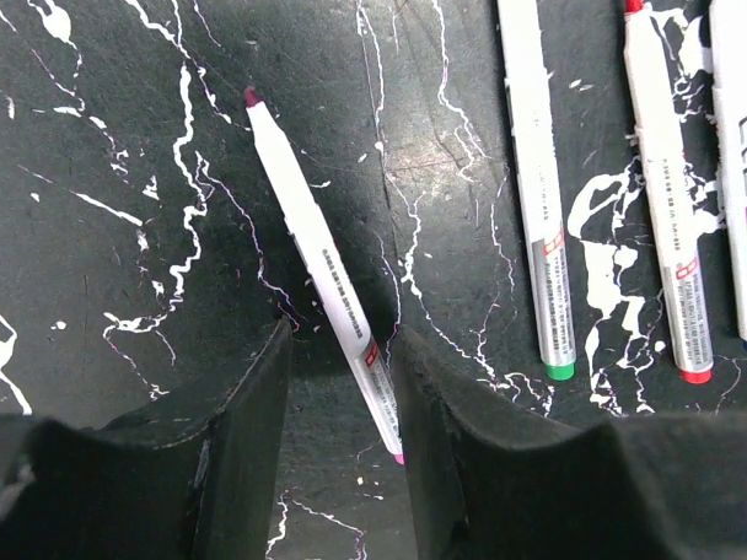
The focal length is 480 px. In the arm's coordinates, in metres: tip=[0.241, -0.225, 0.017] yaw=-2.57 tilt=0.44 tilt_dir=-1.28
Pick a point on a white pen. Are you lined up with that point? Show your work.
White pen: at (519, 20)
Where the gripper would land: (339, 329)
Gap right in the picture ≈ 0.042 m
Gap up in the picture ≈ 0.086 m
Picture right, in the arm's axes = (cos(yaw), sin(yaw)) = (cos(-2.57), sin(-2.57)) = (-0.841, -0.541)
Picture up, in the arm's axes = (-sin(yaw), cos(yaw)) = (0.541, -0.841)
Move = gap right × picture right + gap up × picture up = 0.042 × (-0.841, -0.541) + 0.086 × (0.541, -0.841) = (0.011, -0.095) m
Target = tip + move = (0.241, -0.225) + (0.011, -0.095) = (0.252, -0.320) m
Distance to move = √(0.011² + (-0.095)²) = 0.096 m
Lined up (within 0.02 m)? 0.096 ≥ 0.02, so no
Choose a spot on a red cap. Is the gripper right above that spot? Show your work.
Red cap: at (693, 376)
Where the gripper would land: (339, 329)
Gap right in the picture ≈ 0.123 m
Gap up in the picture ≈ -0.025 m
Picture right, in the arm's axes = (cos(yaw), sin(yaw)) = (cos(-2.57), sin(-2.57)) = (-0.841, -0.541)
Picture up, in the arm's axes = (-sin(yaw), cos(yaw)) = (0.541, -0.841)
Move = gap right × picture right + gap up × picture up = 0.123 × (-0.841, -0.541) + (-0.025) × (0.541, -0.841) = (-0.117, -0.046) m
Target = tip + move = (0.241, -0.225) + (-0.117, -0.046) = (0.124, -0.271) m
Distance to move = √((-0.117)² + (-0.046)²) = 0.126 m
Lined up (within 0.02 m)? 0.126 ≥ 0.02, so no
